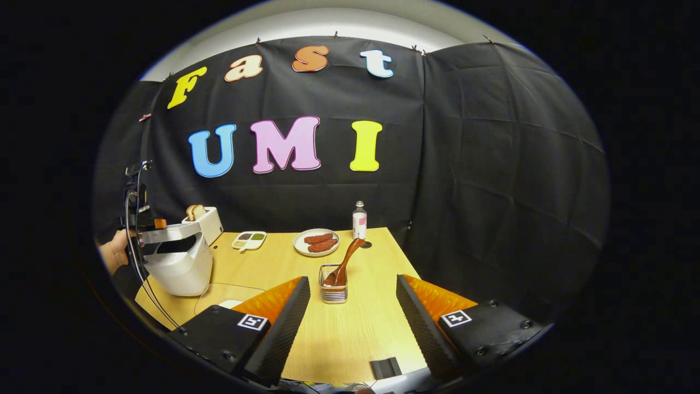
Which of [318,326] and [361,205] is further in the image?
[361,205]

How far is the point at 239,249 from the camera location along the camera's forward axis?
25.61 inches

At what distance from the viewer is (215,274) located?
46.8cm

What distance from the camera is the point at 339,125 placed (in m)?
0.841

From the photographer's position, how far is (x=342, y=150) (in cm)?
88.7

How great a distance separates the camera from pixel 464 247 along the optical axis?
28.95 inches

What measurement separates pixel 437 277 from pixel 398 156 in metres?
0.862

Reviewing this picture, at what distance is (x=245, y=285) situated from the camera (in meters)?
0.453

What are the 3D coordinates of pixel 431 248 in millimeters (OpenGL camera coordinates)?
(489, -325, -941)

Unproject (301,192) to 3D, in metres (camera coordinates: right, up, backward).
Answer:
(-0.257, 0.051, -0.909)

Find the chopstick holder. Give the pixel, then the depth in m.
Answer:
(333, 290), 0.401 m

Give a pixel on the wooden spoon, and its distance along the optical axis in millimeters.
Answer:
(344, 262), 467 millimeters

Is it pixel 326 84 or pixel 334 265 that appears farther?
pixel 326 84

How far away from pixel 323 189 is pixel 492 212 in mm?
855

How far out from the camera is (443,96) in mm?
734

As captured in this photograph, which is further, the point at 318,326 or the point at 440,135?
the point at 440,135

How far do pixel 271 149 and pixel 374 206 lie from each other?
2.213 feet

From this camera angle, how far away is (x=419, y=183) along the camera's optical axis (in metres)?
1.033

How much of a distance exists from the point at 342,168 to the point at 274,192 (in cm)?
39.3
